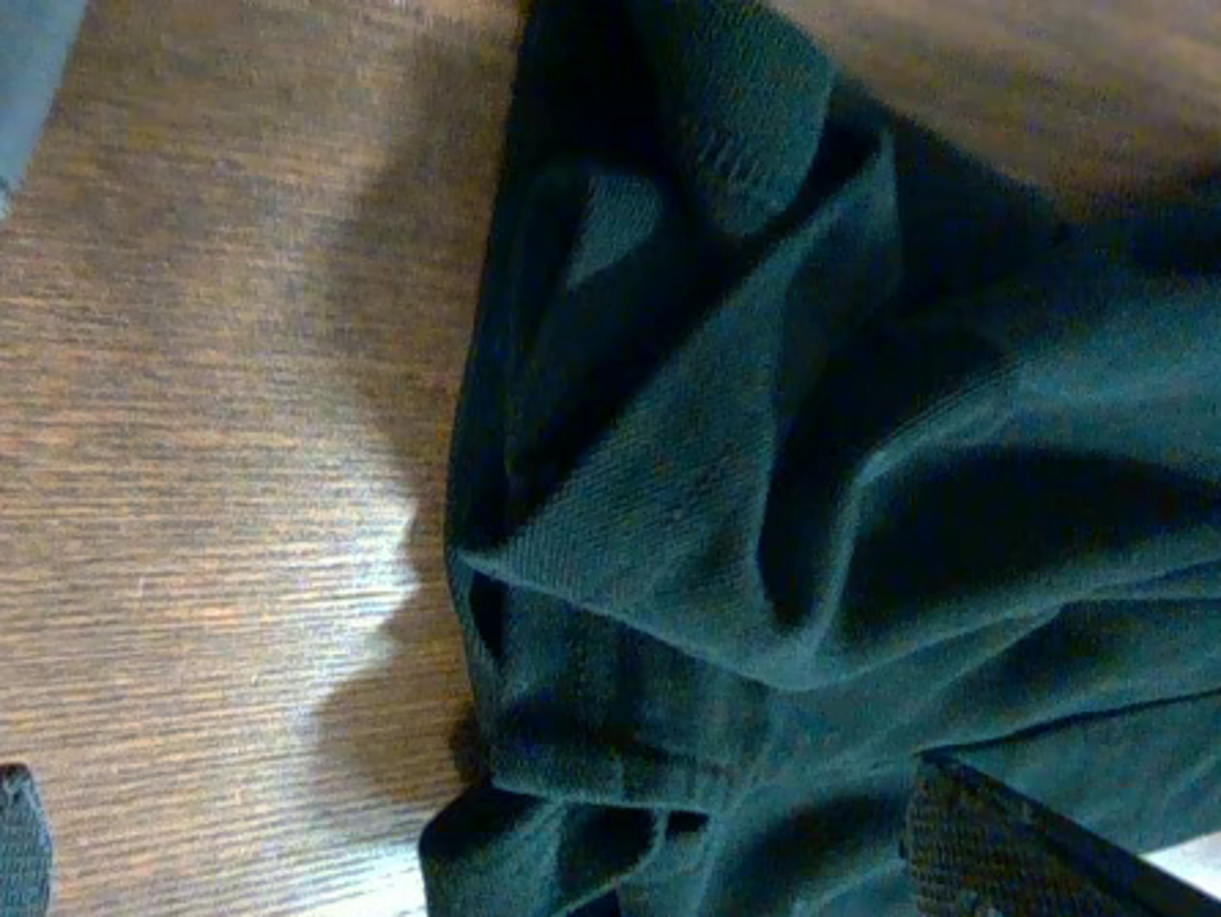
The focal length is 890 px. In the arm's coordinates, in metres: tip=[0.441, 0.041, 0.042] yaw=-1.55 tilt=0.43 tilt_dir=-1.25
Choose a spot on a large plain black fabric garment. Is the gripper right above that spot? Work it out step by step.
Large plain black fabric garment: at (1060, 578)
Where the gripper would land: (345, 610)
Error right in the picture: about 0.139 m
Error up in the picture: about -0.009 m, after correcting for the viewing angle (in raw pixels, the point is above the landing spot)
Picture right, in the arm's axes = (cos(yaw), sin(yaw)) = (cos(-1.55), sin(-1.55)) = (0.021, -1.000)
Picture up, in the arm's axes = (-sin(yaw), cos(yaw)) = (1.000, 0.021)
Move = error right * picture right + error up * picture up = 0.139 * (0.021, -1.000) + (-0.009) * (1.000, 0.021) = (-0.006, -0.139) m
Target = tip + move = (0.441, 0.041) + (-0.006, -0.139) = (0.435, -0.098) m
Length of the move = sqrt((-0.006)^2 + (-0.139)^2) = 0.139 m
Lined up (within 0.02 m)? 0.139 >= 0.02, so no
